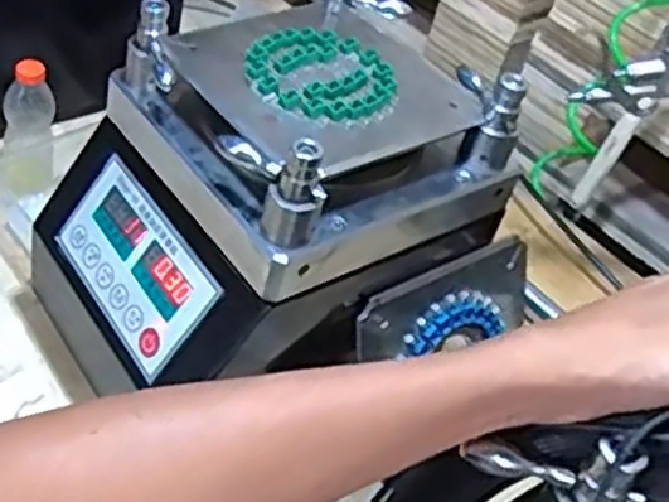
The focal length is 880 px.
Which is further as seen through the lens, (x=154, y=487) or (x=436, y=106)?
(x=436, y=106)

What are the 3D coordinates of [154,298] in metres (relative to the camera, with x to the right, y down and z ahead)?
(-0.126, 0.033, 0.606)

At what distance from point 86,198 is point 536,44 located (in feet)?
2.14

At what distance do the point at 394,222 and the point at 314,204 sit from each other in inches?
3.34

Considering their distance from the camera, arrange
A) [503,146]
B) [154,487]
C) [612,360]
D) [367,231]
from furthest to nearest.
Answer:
[503,146], [367,231], [612,360], [154,487]

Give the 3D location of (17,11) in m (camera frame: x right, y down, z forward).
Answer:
(-0.316, -0.238, 0.824)

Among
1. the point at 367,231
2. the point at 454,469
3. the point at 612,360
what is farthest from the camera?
the point at 367,231

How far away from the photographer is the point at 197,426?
1.054ft

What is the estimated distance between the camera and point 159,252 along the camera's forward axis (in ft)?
2.02

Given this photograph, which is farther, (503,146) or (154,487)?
(503,146)

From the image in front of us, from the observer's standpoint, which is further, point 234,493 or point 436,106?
point 436,106

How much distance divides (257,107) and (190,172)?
2.43 inches

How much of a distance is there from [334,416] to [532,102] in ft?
2.77

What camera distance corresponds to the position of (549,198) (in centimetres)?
107.2

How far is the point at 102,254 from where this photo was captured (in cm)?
63.9

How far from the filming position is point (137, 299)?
61.7 centimetres

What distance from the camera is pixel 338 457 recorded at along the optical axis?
13.62 inches

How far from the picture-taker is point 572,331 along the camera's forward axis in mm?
401

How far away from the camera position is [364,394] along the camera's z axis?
35.3cm

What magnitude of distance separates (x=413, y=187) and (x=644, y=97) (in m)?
0.27

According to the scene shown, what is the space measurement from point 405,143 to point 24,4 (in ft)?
1.50

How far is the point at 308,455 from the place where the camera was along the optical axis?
33.7cm

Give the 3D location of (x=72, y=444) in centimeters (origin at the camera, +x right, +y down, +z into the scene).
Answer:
(-9.1, 6.7, 30.1)
